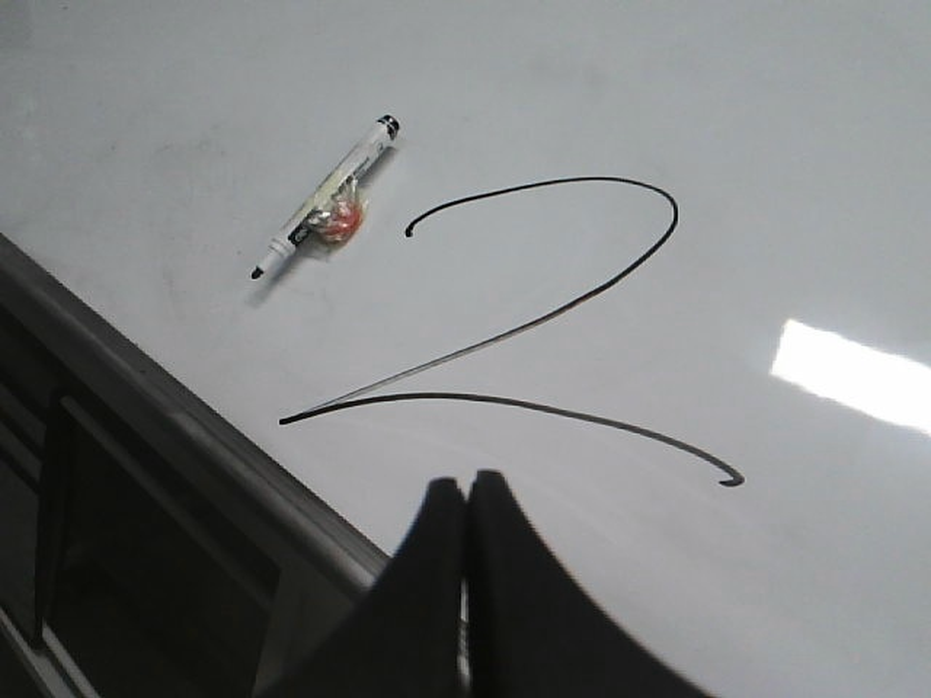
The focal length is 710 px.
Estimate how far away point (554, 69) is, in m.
0.47
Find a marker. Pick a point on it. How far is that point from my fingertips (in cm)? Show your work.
Where the fingertips would meet: pixel (475, 527), depth ~ 11.7 cm
Marker: pixel (312, 214), depth ~ 43.8 cm
Forward = object depth - fingertip depth = 43.8 - 11.7 = 32.1 cm
Right of the fingertips ~ -9.9 cm
Down from the fingertips ~ -10.5 cm
Distance = sqrt(forward**2 + right**2 + down**2) = sqrt(32.1**2 + (-9.9)**2 + (-10.5)**2) = 35.2 cm
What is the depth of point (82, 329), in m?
0.47
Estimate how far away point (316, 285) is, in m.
0.44
